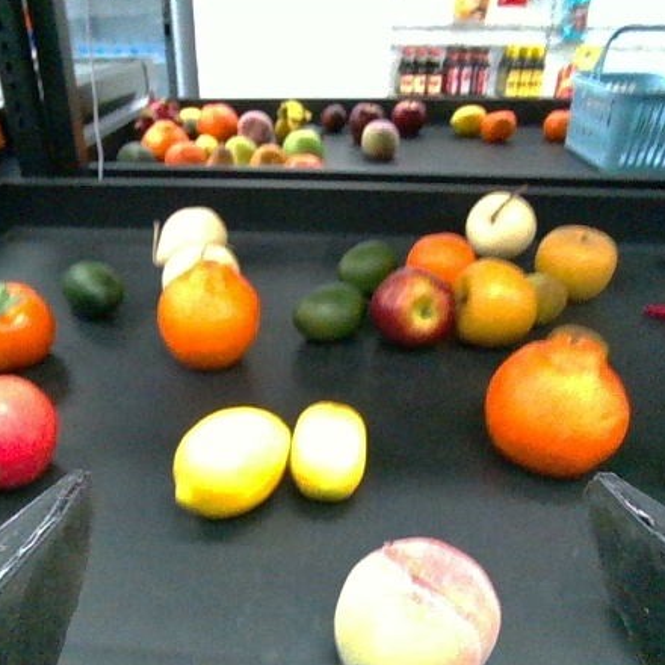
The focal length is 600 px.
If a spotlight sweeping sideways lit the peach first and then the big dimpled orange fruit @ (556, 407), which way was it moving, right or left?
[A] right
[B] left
A

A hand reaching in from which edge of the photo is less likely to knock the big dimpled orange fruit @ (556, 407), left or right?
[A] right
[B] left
B

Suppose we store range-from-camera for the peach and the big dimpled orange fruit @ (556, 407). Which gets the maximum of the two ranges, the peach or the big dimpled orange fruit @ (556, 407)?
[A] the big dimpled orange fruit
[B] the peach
A

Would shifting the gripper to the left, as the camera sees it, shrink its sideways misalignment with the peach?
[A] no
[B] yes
A

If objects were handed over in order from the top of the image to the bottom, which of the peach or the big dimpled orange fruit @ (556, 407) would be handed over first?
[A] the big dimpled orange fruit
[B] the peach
A

